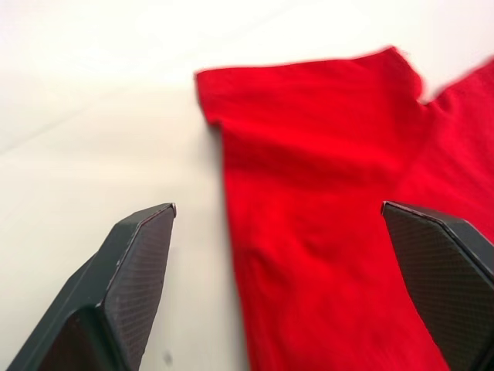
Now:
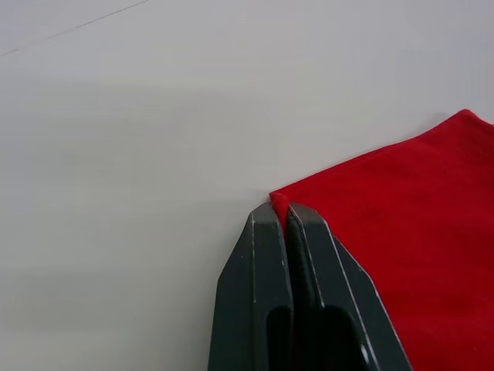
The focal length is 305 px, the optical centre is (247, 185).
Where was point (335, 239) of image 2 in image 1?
on the gripper
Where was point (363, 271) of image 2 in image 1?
on the gripper
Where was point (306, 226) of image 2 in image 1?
on the gripper
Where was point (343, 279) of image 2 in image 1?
on the gripper
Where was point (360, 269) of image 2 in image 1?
on the gripper
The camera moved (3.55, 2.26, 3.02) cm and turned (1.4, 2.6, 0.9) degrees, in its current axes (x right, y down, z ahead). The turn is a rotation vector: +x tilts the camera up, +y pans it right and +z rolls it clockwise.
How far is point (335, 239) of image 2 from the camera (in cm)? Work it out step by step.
Match in image 1: it moves with the camera, so can't triangulate
Depth by eye ≈ 6.9 cm
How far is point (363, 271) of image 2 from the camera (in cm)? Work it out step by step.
Match in image 1: it moves with the camera, so can't triangulate
Depth by eye ≈ 6.3 cm
